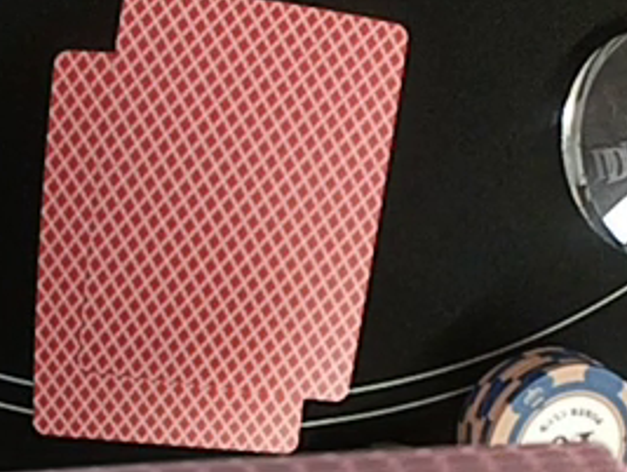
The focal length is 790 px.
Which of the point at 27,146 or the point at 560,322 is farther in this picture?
the point at 560,322

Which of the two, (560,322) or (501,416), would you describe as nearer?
(501,416)

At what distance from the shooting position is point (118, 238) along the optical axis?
0.565 ft

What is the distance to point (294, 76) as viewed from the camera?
0.174 m

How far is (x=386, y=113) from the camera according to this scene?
0.582ft

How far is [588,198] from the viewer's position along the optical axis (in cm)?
18.0

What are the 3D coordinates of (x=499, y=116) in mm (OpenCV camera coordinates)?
(43, -29, 181)

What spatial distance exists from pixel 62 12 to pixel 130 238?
0.174 feet

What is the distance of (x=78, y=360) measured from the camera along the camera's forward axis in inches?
6.84

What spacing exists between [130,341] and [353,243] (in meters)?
0.055

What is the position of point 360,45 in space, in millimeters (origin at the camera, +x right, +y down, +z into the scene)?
(11, -43, 175)

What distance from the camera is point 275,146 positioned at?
0.175 m

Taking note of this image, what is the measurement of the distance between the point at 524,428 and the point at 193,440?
7.6 centimetres

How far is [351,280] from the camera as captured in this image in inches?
7.10

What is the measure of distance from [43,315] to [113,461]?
0.126ft

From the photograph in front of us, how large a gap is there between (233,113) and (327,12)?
31 mm

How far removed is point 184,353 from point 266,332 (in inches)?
0.76

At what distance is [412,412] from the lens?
18.7 cm

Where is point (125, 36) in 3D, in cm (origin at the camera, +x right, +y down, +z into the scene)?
(-4.0, -4.4, 16.8)

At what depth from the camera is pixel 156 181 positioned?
0.172m
